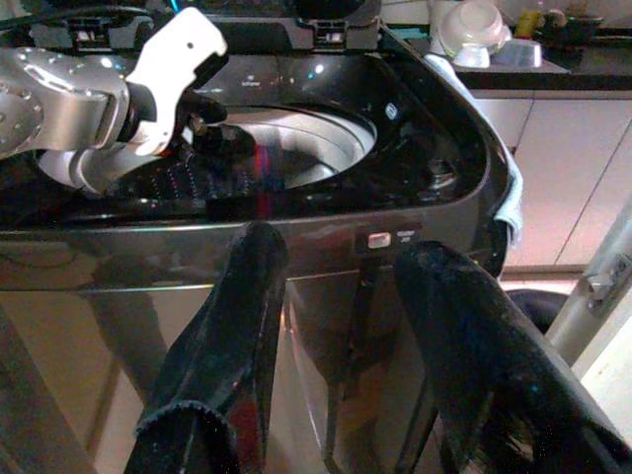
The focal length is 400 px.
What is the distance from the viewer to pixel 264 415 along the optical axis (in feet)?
0.211

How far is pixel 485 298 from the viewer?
70 mm

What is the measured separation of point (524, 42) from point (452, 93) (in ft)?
2.549

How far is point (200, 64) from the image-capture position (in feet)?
1.022

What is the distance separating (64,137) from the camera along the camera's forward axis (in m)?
0.270

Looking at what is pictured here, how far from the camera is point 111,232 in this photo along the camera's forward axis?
0.274m

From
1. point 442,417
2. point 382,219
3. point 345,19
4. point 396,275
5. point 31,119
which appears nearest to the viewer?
point 442,417

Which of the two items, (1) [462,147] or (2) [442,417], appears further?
(1) [462,147]

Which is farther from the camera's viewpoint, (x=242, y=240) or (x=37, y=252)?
(x=37, y=252)

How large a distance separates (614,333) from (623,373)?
35mm

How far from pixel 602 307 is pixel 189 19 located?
0.399 metres

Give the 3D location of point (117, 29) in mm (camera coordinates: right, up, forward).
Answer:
(-277, 288, 573)

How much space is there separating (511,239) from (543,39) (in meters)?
1.145

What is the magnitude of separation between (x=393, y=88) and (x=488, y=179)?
23.5 centimetres

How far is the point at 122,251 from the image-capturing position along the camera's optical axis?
0.940 feet

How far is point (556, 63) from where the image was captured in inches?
41.38

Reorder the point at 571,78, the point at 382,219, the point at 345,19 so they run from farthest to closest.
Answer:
the point at 571,78 → the point at 345,19 → the point at 382,219

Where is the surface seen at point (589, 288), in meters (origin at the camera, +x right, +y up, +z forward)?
(0.234, -0.049, 0.335)

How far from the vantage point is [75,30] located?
0.569 metres

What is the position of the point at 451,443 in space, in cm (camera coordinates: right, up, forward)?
(2.4, -3.6, 6.8)

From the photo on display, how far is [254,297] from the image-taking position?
0.071 m

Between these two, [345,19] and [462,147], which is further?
[345,19]

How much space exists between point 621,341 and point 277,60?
0.566m
